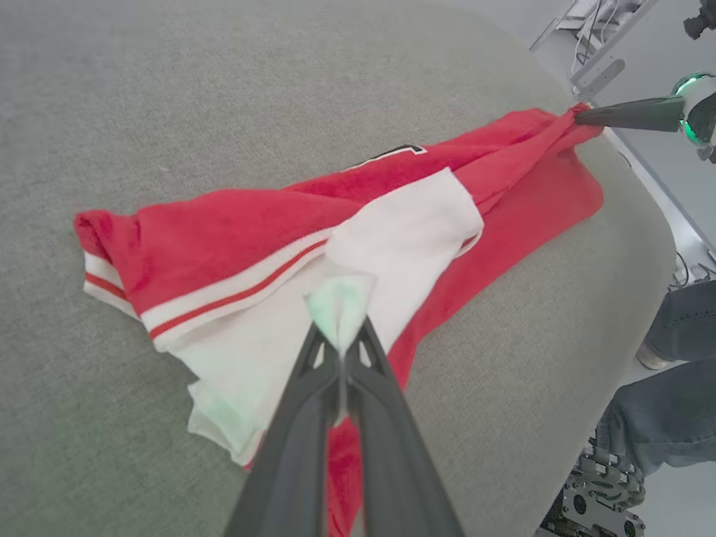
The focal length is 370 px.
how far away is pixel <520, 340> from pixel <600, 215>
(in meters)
0.174 m
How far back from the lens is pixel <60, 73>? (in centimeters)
19.7 cm
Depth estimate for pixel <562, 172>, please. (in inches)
13.3 in
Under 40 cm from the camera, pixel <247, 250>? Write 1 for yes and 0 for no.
1
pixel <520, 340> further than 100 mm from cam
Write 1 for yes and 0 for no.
1
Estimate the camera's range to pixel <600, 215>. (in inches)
13.1 in
